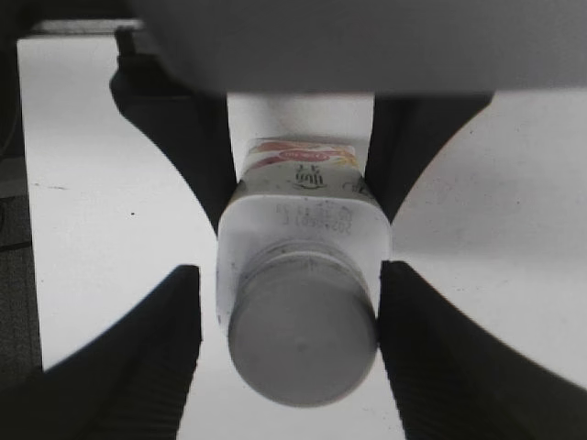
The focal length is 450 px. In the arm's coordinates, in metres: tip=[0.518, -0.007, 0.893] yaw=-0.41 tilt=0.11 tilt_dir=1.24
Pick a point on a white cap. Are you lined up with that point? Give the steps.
White cap: pixel (303, 339)
Where the gripper would land: (291, 297)
Error right in the image ≈ 0.003 m
Error up in the image ≈ -0.007 m
Image right, in the arm's axes = (cos(yaw), sin(yaw)) = (cos(-0.41), sin(-0.41)) = (0.917, -0.399)
Image up, in the arm's axes = (-sin(yaw), cos(yaw)) = (0.399, 0.917)
Move = error right * image right + error up * image up = 0.003 * (0.917, -0.399) + (-0.007) * (0.399, 0.917) = (0.000, -0.008) m
New position = tip + move = (0.518, -0.007) + (0.000, -0.008) = (0.518, -0.015) m
Distance to move = sqrt(0.000^2 + (-0.008)^2) = 0.008 m
Lined up (within 0.02 m)? 0.008 < 0.02, so yes
